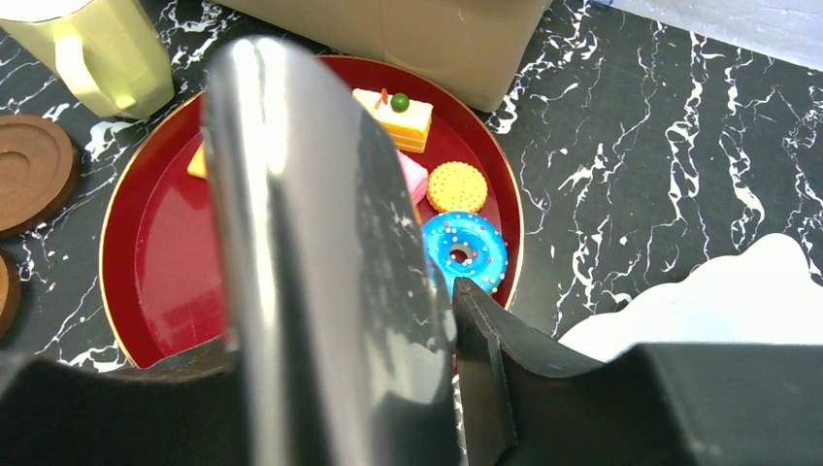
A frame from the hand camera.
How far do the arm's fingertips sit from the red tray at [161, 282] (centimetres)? about 23.6 centimetres
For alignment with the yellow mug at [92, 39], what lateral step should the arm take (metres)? left by 0.202 metres
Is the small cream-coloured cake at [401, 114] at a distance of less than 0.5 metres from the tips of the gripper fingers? yes
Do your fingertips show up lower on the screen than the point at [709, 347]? no
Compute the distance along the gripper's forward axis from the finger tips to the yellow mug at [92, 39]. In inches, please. about 7.8 inches
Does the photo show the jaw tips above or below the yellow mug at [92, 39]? below
